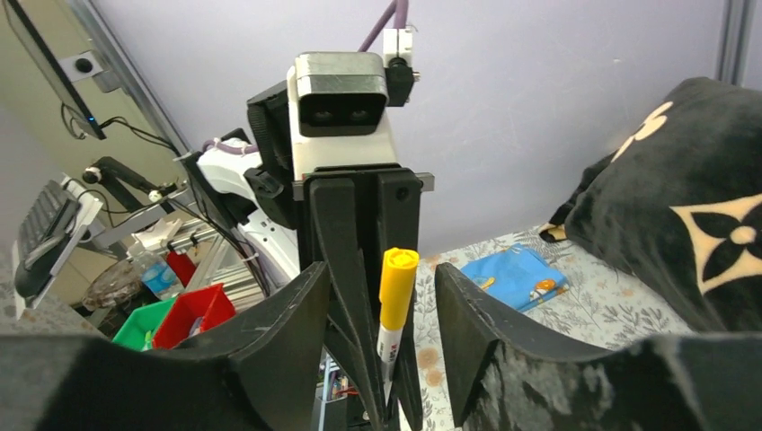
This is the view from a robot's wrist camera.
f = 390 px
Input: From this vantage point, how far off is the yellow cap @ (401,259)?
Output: 14.0 centimeters.
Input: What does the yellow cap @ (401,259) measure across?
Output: 1.2 centimeters.
